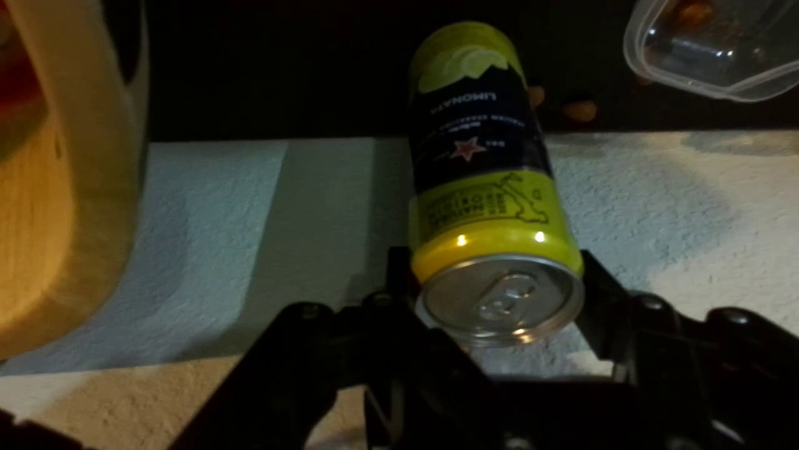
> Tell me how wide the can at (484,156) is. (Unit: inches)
Approx. 2.0 inches
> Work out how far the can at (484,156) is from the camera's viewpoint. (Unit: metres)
Approx. 0.151 metres
